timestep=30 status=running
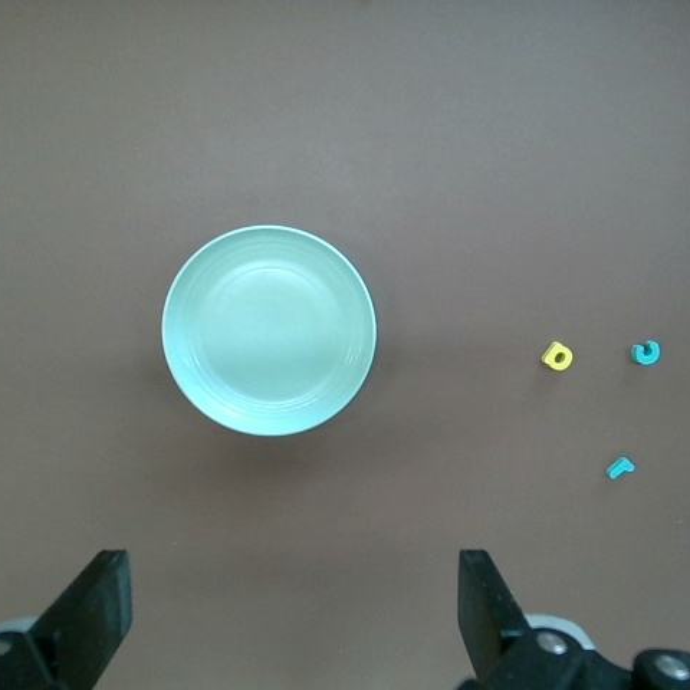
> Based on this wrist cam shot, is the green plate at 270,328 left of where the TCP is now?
yep
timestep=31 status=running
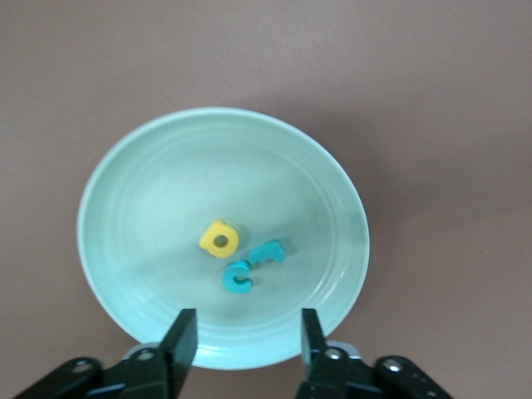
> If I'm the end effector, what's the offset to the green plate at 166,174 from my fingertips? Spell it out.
fifty-nine millimetres left, seventy-six millimetres up, sixty-two millimetres forward
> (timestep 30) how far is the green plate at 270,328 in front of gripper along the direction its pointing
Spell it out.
three hundred seventy-six millimetres
